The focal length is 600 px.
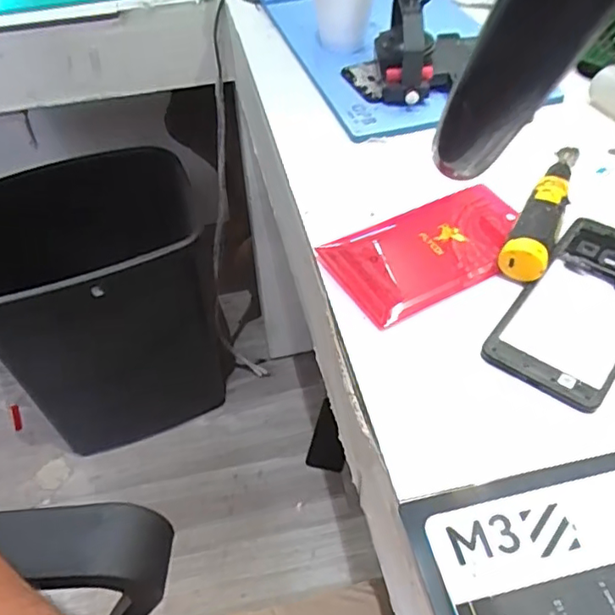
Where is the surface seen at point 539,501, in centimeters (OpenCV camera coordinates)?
(12.1, 10.1, 31.3)

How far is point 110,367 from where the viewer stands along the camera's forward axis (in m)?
1.110

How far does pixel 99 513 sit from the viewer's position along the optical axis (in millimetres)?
431

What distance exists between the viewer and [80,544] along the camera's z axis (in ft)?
1.383

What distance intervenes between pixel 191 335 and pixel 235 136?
42.0 centimetres

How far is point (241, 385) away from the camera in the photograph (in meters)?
1.310

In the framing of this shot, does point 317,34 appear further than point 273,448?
No

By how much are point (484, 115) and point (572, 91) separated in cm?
53.1

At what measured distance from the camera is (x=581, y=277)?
42.3 cm

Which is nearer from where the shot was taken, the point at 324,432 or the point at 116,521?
the point at 116,521

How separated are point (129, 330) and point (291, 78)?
2.075 ft

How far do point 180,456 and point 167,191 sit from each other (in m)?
0.524

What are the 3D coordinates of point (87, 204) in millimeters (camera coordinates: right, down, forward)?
(-412, -193, 1118)

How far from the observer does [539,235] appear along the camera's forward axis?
0.415 meters

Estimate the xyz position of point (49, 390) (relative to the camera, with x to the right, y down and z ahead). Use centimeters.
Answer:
(-43.3, 13.9, 100.0)

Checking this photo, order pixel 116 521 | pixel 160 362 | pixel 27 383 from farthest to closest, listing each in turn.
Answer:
pixel 160 362, pixel 27 383, pixel 116 521

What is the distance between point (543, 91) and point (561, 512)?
0.852 ft

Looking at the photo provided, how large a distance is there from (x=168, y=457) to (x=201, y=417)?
0.348ft

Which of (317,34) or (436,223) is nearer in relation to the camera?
(436,223)

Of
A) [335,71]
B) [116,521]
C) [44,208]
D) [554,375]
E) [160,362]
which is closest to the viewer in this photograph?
[554,375]

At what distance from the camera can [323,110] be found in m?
0.633

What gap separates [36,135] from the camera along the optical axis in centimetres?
112.3

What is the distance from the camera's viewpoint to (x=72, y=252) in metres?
1.276
